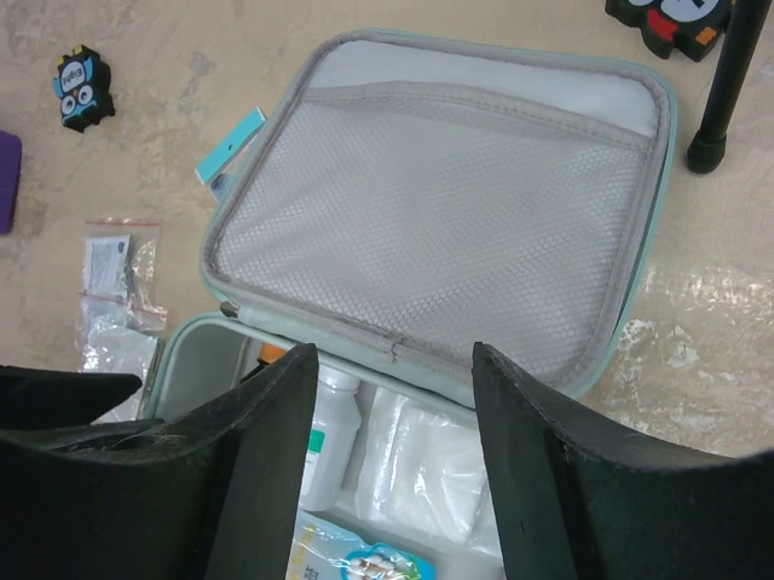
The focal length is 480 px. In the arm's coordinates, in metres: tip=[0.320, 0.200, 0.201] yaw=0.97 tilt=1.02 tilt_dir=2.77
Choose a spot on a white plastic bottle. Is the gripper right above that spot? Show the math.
White plastic bottle: at (336, 419)
Where the gripper would land: (463, 351)
Error right in the image ~ -0.095 m
Error up in the image ~ -0.044 m
Image right, in the arm's axes = (cos(yaw), sin(yaw)) = (cos(0.97), sin(0.97)) = (0.565, 0.825)
Image up, in the arm's axes = (-sin(yaw), cos(yaw)) = (-0.825, 0.565)
Move = error right * image right + error up * image up = -0.095 * (0.565, 0.825) + (-0.044) * (-0.825, 0.565) = (-0.017, -0.103) m
Goal = tip + move = (0.320, 0.200) + (-0.017, -0.103) = (0.303, 0.097) m
Length of the move = sqrt((-0.017)**2 + (-0.103)**2) = 0.104 m
Lined up (within 0.02 m)? 0.104 >= 0.02, so no
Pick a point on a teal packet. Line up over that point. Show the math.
Teal packet: at (327, 552)
Where the gripper would land: (463, 351)
Error right in the image ~ -0.116 m
Error up in the image ~ -0.141 m
Image right, in the arm's axes = (cos(yaw), sin(yaw)) = (cos(0.97), sin(0.97)) = (0.565, 0.825)
Image up, in the arm's axes = (-sin(yaw), cos(yaw)) = (-0.825, 0.565)
Move = error right * image right + error up * image up = -0.116 * (0.565, 0.825) + (-0.141) * (-0.825, 0.565) = (0.051, -0.175) m
Goal = tip + move = (0.320, 0.200) + (0.051, -0.175) = (0.371, 0.025) m
Length of the move = sqrt(0.051**2 + (-0.175)**2) = 0.182 m
Lined up before the move (within 0.02 m)? 0.182 >= 0.02, so no
